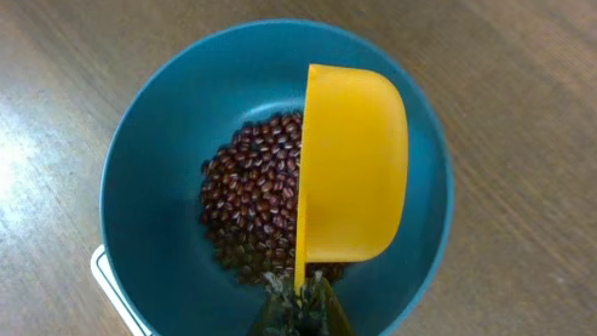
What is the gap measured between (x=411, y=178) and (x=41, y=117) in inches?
12.07

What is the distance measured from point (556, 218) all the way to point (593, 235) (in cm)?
2.4

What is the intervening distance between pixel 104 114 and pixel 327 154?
0.910 feet

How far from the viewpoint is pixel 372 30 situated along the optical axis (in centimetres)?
29.9

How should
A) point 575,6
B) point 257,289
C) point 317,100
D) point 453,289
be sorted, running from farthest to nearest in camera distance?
point 575,6
point 453,289
point 257,289
point 317,100

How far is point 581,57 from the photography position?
0.271m

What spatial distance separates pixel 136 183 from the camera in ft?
0.707

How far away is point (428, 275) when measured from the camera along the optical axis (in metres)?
0.165

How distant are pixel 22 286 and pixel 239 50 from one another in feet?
0.831

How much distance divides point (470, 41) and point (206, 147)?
0.206 m

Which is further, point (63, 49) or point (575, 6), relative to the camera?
point (63, 49)

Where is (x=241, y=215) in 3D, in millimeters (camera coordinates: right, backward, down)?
(-35, -245, 29)

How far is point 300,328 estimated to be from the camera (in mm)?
75

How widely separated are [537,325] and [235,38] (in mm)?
252

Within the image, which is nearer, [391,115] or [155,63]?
[391,115]

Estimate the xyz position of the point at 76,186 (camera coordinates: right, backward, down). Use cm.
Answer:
(-17.5, -31.3, 1.4)

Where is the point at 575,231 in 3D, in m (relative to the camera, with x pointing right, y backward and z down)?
(0.181, -0.253, 0.041)

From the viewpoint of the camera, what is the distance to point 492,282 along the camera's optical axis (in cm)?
25.5

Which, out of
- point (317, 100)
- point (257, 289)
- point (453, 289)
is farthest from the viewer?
point (453, 289)

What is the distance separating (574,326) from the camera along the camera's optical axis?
0.243 metres

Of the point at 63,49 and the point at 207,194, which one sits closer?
the point at 207,194

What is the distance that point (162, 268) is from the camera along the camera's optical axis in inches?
8.42

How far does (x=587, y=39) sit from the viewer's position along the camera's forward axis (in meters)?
0.273
